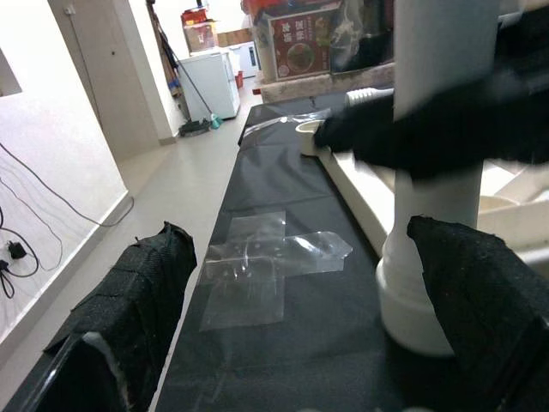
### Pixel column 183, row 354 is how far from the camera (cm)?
Roughly 20.3 centimetres from the viewpoint.

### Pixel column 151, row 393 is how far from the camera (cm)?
Roughly 7.4 centimetres from the viewpoint.

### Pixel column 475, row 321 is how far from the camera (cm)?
Roughly 7.2 centimetres from the viewpoint.

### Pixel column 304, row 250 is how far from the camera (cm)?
Roughly 27.2 centimetres from the viewpoint.

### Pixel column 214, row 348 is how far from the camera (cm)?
Roughly 20.2 centimetres from the viewpoint.

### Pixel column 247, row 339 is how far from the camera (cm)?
Roughly 20.4 centimetres from the viewpoint.

